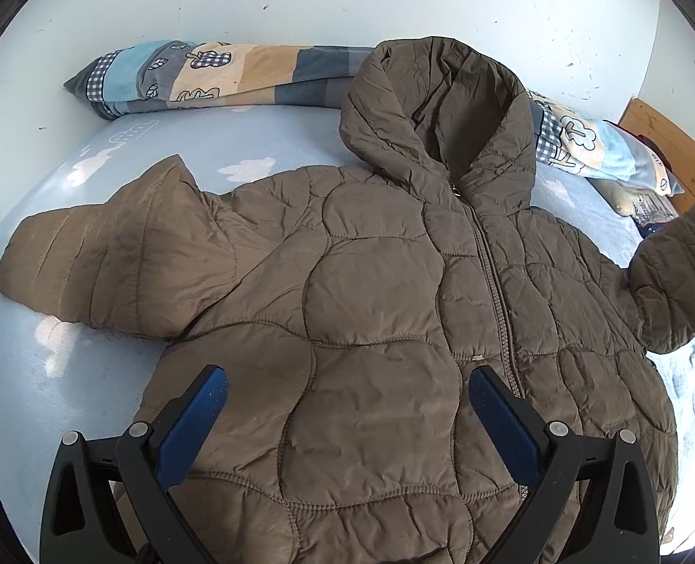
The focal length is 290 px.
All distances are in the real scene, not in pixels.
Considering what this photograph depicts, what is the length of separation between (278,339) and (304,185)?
175 mm

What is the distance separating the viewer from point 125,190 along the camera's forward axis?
198 millimetres

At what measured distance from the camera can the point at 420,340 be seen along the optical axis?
183 millimetres

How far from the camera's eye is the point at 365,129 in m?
0.315

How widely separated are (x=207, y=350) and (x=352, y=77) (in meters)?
0.567

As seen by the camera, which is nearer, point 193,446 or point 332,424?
point 193,446

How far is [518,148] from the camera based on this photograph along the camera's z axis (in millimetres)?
300

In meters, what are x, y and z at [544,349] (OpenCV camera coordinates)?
(0.161, 0.055, 0.188)

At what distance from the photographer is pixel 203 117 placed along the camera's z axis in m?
0.473

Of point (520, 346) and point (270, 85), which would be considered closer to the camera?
point (520, 346)

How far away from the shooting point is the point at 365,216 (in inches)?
10.05

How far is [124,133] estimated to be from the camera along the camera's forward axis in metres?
0.436

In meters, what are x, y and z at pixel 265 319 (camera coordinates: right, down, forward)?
(-0.052, 0.024, 0.176)

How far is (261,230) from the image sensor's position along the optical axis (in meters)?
0.232

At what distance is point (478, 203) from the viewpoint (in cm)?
30.4

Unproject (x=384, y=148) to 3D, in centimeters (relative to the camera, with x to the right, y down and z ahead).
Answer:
(4.4, -15.9, 31.3)

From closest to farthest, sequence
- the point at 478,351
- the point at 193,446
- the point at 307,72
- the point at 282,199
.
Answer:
the point at 193,446 → the point at 478,351 → the point at 282,199 → the point at 307,72

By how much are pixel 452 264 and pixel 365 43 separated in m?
0.931

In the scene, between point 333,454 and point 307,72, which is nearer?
point 333,454

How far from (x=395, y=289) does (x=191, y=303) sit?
143 mm

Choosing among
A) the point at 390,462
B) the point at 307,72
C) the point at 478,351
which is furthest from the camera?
the point at 307,72

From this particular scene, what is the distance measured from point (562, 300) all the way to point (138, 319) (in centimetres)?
36.1

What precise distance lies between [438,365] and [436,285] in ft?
0.219
